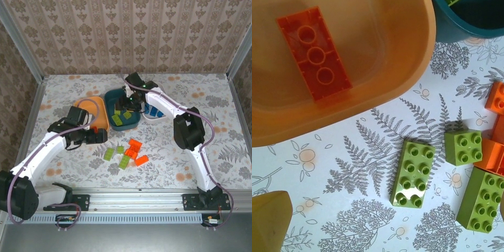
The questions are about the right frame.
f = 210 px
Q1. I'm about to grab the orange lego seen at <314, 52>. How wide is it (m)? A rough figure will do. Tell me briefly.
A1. I'd say 0.03 metres.

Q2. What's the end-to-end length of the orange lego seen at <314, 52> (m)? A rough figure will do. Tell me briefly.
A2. Looks like 0.06 metres.

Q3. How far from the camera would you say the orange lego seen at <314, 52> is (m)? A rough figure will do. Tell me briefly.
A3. It's about 0.16 metres away.

